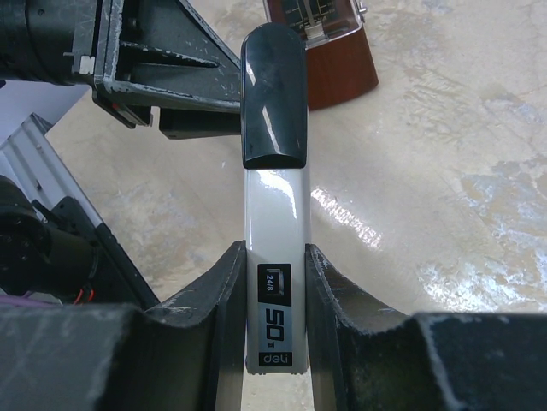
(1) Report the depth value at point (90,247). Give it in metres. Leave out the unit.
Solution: 0.352
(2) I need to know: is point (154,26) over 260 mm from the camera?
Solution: No
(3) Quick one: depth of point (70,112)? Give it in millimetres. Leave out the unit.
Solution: 489
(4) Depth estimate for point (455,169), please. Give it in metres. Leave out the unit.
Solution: 0.282
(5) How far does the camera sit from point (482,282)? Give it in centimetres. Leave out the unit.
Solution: 24.7
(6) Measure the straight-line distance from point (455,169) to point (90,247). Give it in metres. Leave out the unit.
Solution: 0.362
